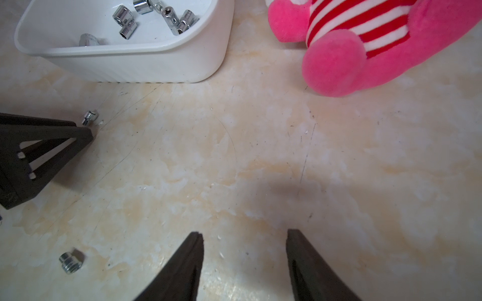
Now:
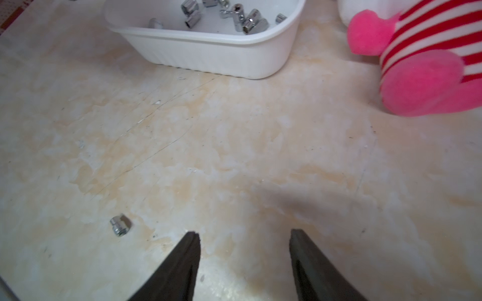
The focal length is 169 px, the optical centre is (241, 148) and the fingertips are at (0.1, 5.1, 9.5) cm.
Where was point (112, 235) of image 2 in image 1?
[64, 273]
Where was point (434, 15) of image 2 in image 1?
out of view
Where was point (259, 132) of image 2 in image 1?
[205, 135]
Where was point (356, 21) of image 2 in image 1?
[272, 10]
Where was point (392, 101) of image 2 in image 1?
[311, 85]
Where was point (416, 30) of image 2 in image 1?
[325, 12]
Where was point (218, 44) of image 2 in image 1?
[144, 53]
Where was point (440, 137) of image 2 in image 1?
[371, 111]
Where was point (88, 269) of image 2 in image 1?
out of view
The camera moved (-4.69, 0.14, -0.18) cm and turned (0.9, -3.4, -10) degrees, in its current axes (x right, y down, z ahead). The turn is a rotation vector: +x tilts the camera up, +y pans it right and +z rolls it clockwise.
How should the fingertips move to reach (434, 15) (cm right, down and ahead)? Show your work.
Same point in image 1: out of view, so can't triangulate
Depth by eye: about 12.6 cm
Right of the camera: about 14.5 cm
Down from the camera: about -9.3 cm
Offset = (right, down, depth) - fingertips = (14.5, -9.3, 12.6) - (0.1, 5.1, 9.5) = (14.4, -14.4, 3.1) cm
Between the fingers? no
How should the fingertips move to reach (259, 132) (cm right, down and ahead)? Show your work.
Same point in image 1: (205, 135)
Lens distortion: small
Corrected for the turn = (205, 135) rotated by (-0.9, 3.4, 10) degrees = (218, 133)
Shift in x = 218 - 259 = -41 px
Pixels from centre = 218 - 241 = -23 px
Depth = (focal length * move right - pixels from centre * move ahead) / shift = (169 * (-4.69) - (-23) * (-0.18)) / (-41) = (-792.61 - 4.14) / (-41) = -796.75 / (-41) = 19.4 cm
Right of the camera: about 2.0 cm
Down from the camera: about -1.7 cm
Offset = (right, down, depth) - fingertips = (2.0, -1.7, 19.4) - (0.1, 5.1, 9.5) = (1.9, -6.8, 9.9) cm
Between the fingers? no
